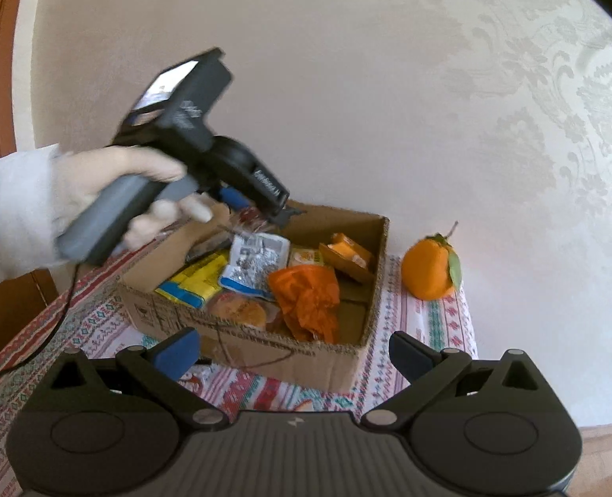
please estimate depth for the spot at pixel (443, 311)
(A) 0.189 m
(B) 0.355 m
(B)
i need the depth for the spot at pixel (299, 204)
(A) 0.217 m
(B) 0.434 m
(B)
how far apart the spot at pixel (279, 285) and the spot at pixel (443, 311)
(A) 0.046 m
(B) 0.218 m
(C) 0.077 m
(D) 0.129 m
(B)
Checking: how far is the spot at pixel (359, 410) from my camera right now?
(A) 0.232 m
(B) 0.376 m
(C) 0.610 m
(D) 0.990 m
(A)
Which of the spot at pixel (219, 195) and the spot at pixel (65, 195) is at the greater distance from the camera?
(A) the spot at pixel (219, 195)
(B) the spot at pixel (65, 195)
(A)
